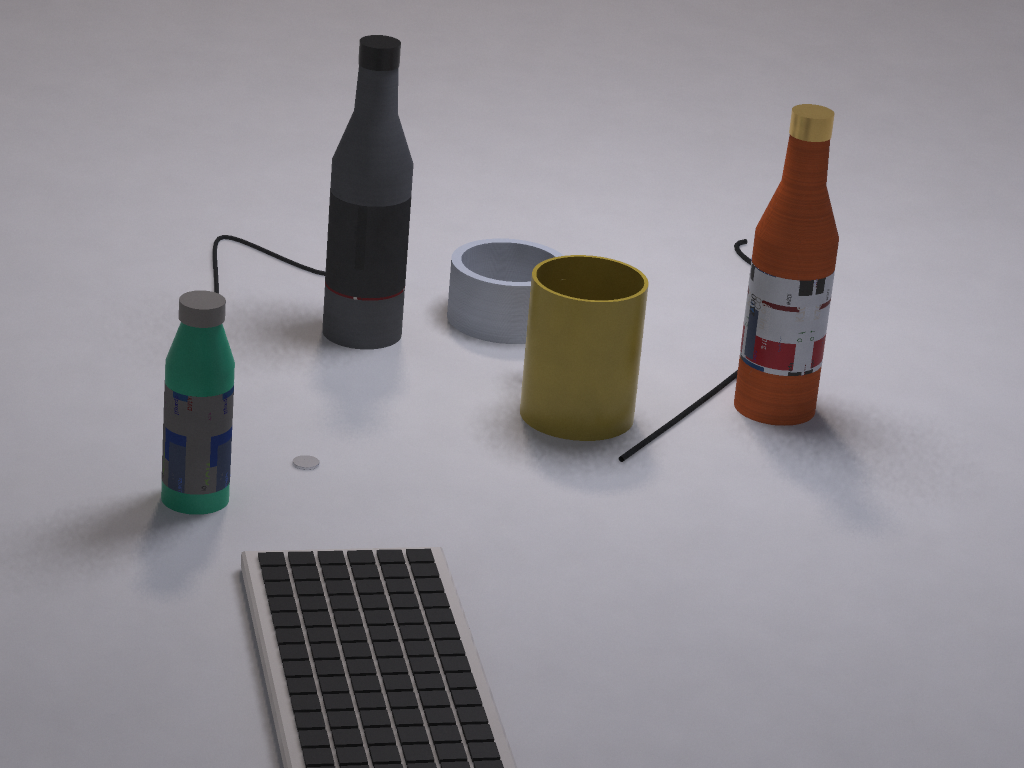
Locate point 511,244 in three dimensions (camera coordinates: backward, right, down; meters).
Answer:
(-2.264, 0.000, -0.108)

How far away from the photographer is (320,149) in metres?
2.544

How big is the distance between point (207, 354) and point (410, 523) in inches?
7.07

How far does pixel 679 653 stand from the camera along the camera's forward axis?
1.814 m

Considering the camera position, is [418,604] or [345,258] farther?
[345,258]

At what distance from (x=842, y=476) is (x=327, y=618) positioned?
1.454 ft

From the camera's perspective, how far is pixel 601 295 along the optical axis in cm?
210.7

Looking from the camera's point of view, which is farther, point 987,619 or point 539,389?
point 539,389

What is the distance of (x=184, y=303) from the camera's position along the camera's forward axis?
1.877 meters

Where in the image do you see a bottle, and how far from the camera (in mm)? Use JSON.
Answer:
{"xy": [369, 209], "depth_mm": 2131}

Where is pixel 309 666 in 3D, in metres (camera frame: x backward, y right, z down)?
(-1.733, -0.120, 0.167)

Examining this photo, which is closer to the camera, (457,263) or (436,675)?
(436,675)

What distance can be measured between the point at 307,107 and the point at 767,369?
2.266 feet

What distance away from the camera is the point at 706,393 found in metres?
2.158

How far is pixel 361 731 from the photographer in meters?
1.679

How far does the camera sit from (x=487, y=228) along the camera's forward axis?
7.912 feet

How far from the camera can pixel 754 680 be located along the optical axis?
5.879 feet

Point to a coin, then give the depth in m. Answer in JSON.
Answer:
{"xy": [306, 462], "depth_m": 2.002}

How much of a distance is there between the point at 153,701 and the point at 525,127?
40.64 inches
